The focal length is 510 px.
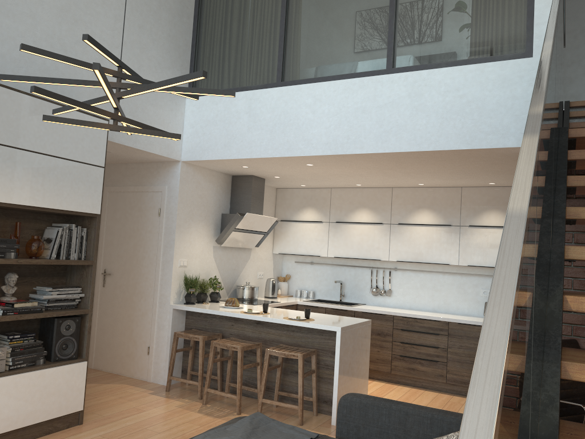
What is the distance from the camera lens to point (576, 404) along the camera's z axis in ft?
9.91

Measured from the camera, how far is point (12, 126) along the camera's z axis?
11.4ft

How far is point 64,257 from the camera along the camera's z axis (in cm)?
402

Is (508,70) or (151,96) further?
(151,96)

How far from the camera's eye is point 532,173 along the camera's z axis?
2.43ft

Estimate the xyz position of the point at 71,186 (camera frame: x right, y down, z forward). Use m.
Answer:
(-1.71, -0.25, 3.91)

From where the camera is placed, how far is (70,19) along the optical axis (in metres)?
4.27

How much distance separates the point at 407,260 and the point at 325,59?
109 inches

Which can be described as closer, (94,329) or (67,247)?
(67,247)

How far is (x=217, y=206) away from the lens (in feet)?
20.1

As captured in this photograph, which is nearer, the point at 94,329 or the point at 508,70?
the point at 508,70

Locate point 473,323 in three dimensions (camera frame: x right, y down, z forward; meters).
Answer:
(2.02, 1.16, 5.65)

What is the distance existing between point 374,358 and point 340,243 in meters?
1.54

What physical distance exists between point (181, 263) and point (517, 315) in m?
5.16

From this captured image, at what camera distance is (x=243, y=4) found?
17.6 feet

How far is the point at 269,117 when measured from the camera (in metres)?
5.03

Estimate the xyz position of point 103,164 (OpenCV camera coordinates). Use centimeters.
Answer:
(-156, -45, 417)

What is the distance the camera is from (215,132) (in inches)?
210

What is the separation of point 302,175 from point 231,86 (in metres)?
1.35

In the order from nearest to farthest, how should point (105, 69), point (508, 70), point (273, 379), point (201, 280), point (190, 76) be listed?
point (190, 76) → point (105, 69) → point (508, 70) → point (273, 379) → point (201, 280)

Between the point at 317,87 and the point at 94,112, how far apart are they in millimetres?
2905

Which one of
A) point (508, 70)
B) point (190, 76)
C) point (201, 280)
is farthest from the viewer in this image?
point (201, 280)

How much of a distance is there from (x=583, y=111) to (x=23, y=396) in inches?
203
